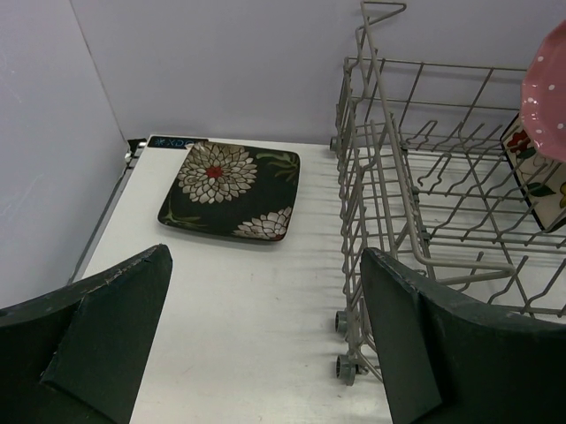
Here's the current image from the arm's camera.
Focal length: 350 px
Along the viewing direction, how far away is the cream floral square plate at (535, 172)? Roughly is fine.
The range from the camera to the cream floral square plate at (535, 172) is 51 cm.
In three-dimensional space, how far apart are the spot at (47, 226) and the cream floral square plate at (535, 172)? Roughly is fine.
A string stretched from the spot at (47, 226) to the cream floral square plate at (535, 172) would measure 69 cm.
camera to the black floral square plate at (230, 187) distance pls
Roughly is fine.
Judging by eye, the black floral square plate at (230, 187) is 56 cm from the camera.
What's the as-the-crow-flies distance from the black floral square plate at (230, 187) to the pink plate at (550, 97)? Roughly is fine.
The distance of the black floral square plate at (230, 187) from the pink plate at (550, 97) is about 45 cm.
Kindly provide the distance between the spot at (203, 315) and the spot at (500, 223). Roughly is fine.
In the real scene, the spot at (203, 315) and the spot at (500, 223) are separated by 46 cm, point to point.
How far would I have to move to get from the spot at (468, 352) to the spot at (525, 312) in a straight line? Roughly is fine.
The estimated distance from the spot at (525, 312) to the spot at (468, 352) is 48 cm.
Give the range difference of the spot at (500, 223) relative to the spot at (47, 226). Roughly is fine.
Depth-wise, the spot at (500, 223) exceeds the spot at (47, 226) by 8 cm.
